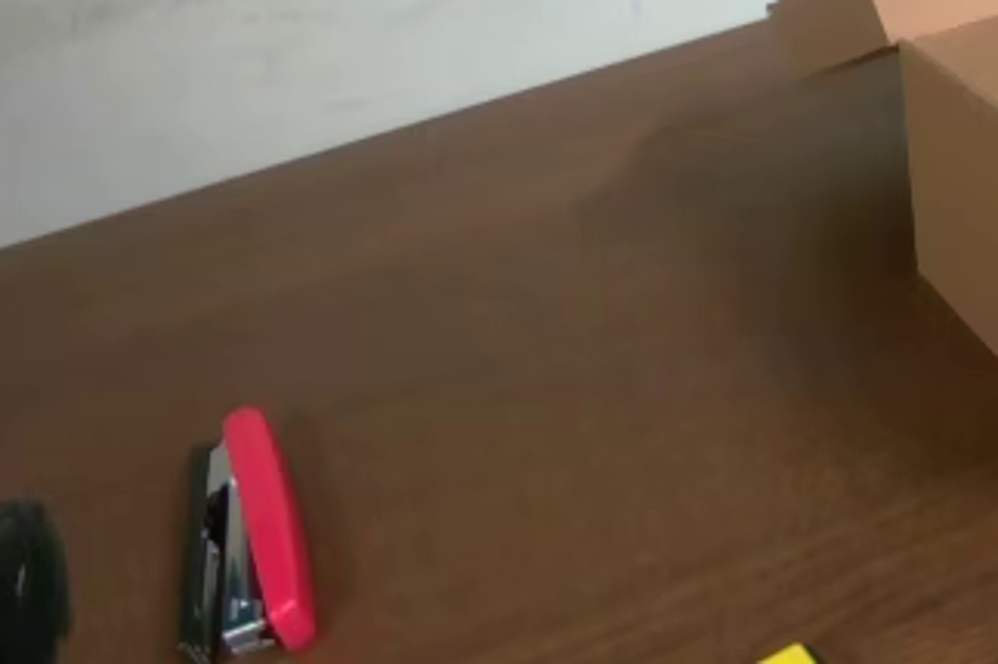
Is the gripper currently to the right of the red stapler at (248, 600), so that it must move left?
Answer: Yes
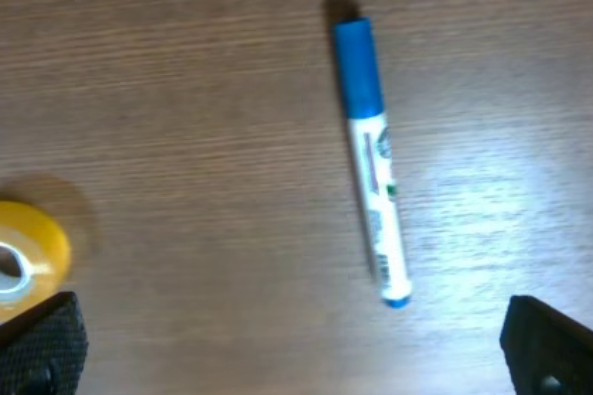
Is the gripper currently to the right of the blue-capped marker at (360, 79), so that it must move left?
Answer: No
